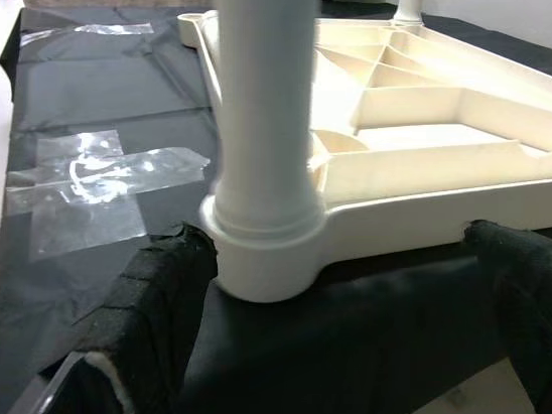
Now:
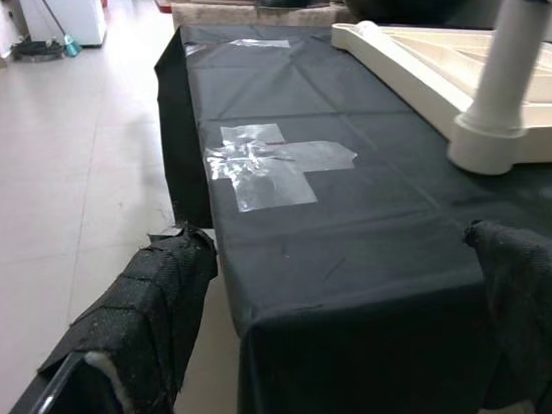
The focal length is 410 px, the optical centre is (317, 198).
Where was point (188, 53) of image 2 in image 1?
[24, 43]
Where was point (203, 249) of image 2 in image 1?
on the gripper
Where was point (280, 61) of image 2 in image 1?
[138, 50]
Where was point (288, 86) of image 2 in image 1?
[142, 79]
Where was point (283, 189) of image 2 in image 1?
[102, 222]
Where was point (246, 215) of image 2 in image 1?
[37, 265]
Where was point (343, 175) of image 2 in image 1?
[187, 192]
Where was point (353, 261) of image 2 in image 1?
hidden
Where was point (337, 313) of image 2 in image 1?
hidden
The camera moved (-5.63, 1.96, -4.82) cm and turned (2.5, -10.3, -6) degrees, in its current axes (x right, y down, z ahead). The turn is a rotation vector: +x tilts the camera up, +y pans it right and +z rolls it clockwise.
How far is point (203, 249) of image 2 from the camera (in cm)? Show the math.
Match in image 1: it moves with the camera, so can't triangulate
Estimated depth: about 9.7 cm
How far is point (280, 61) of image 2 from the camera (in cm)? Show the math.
Match in image 1: (138, 50)
Lens distortion: small
Without the rotation = (138, 50) rotated by (-2.5, 10.3, 6) degrees = (236, 65)
Parallax in x = 236 - 280 = -44 px
Pixels from centre = 236 - 317 = -81 px
Depth = (focal length * move right - pixels from centre * move ahead) / parallax = (410 * (-5.63) - (-81) * (-4.82)) / (-44) = (-2308.3 - 390.42) / (-44) = -2698.72 / (-44) = 61.3 cm
